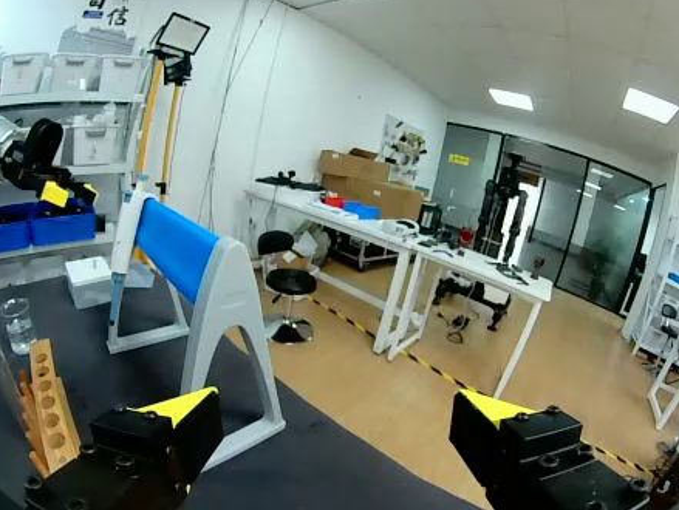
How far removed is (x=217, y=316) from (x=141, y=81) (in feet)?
6.35

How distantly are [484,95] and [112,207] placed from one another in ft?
15.72

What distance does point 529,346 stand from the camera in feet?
7.92

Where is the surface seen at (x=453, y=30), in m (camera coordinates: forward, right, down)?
(2.410, 1.067, -2.150)

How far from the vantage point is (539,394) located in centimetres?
173.8

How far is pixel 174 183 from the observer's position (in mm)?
2331

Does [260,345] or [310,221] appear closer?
[260,345]

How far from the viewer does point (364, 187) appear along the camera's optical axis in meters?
3.30

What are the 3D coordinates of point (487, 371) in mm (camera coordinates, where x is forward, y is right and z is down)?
(1971, 1024, 786)

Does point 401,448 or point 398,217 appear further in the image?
point 398,217

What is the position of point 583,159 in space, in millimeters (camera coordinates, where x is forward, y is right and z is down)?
(4070, 3970, -1641)

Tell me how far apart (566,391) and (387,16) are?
138.73 inches

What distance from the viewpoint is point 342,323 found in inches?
91.44

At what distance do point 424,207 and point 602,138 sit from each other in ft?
10.31

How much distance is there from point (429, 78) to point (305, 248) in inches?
125.77

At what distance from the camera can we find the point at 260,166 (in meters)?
2.96

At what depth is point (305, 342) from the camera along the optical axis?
2001 mm

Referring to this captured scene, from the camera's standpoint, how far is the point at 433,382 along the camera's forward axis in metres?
1.79

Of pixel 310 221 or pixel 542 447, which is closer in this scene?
pixel 542 447

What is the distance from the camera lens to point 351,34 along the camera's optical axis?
310.3 centimetres

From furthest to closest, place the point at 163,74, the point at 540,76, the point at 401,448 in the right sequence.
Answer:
1. the point at 540,76
2. the point at 163,74
3. the point at 401,448

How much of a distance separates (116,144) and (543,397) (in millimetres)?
3359

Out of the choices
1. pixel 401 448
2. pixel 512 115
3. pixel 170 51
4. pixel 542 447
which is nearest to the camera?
pixel 542 447
